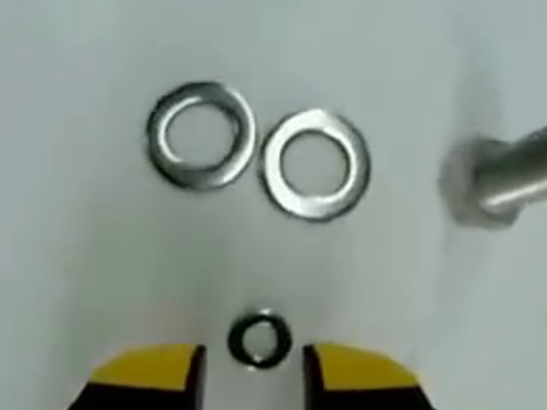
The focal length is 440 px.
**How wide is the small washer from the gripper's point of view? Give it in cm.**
1.9cm

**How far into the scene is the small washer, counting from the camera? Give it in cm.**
12.4cm

